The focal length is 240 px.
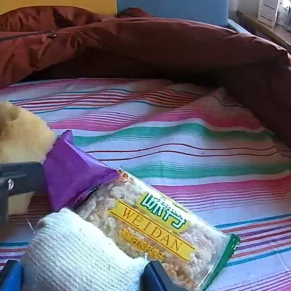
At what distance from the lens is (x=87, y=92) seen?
0.864ft

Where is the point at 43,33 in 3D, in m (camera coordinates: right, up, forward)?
(-0.120, 0.156, 0.270)

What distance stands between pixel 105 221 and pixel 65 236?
3.9cm

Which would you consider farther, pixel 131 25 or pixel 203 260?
pixel 131 25

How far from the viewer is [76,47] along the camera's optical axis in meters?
0.26

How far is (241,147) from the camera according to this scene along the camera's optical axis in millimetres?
236

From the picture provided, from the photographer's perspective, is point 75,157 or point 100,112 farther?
point 100,112

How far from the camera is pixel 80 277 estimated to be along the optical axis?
92mm

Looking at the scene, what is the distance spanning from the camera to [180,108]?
249mm

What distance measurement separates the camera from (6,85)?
25.8cm

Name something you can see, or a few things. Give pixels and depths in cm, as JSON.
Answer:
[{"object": "rust-brown jacket", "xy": [122, 47], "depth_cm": 26.3}, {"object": "striped cloth", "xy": [256, 240], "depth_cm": 16.7}, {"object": "white rolled sock", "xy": [84, 271], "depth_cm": 9.4}, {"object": "snack packet", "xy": [153, 229], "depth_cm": 14.0}]

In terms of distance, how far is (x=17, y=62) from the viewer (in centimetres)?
24.5

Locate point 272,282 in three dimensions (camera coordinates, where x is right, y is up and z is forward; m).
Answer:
(0.107, -0.094, 0.144)

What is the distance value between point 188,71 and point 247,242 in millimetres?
205

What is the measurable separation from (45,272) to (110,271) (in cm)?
3.1

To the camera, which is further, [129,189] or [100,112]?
[100,112]

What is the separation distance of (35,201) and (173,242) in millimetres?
103

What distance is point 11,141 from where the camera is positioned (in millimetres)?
121
